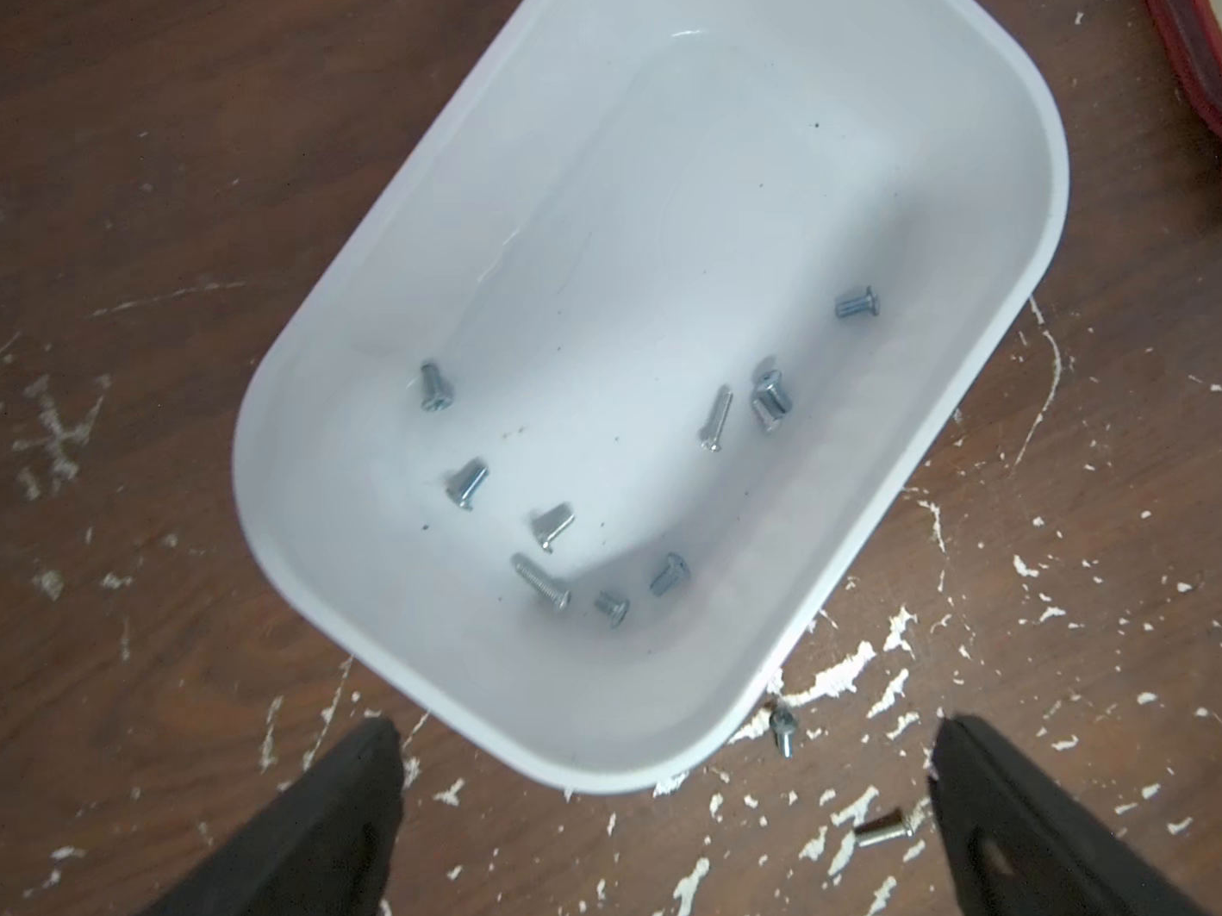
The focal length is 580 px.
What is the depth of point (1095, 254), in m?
0.243
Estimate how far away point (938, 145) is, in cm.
20.4
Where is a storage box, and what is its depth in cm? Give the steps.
Position in the image: (1054, 177)
Endpoints: (416, 147), (902, 485)
Span in the image = sqrt((902 - 416)^2 + (485 - 147)^2) = 592 px
Actual span ≈ 16.3 cm
Depth = focal length * actual span / span in the image = 580 * 16.3 / 592 = 16.0 cm
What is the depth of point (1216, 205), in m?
0.247
